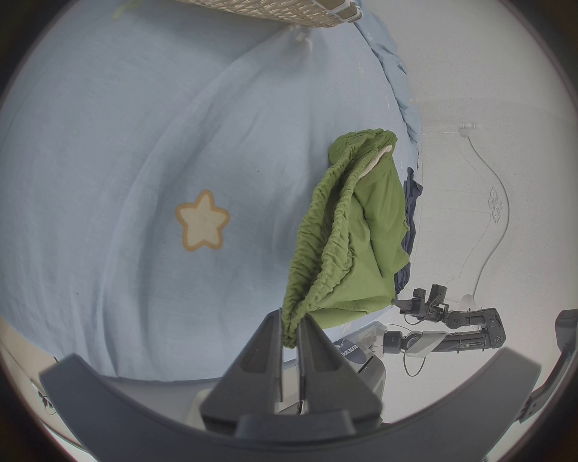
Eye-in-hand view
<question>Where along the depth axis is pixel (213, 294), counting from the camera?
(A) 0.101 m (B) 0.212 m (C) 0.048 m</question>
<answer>(A)</answer>
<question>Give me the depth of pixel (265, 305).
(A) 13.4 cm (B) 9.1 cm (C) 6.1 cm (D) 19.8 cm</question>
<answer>(A)</answer>
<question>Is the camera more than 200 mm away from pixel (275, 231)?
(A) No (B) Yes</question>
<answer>(A)</answer>
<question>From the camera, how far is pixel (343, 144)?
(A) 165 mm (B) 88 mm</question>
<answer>(A)</answer>
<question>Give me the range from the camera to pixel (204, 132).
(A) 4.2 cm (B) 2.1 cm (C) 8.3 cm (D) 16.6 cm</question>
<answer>(C)</answer>
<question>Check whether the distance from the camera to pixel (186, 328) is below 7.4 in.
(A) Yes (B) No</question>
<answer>(A)</answer>
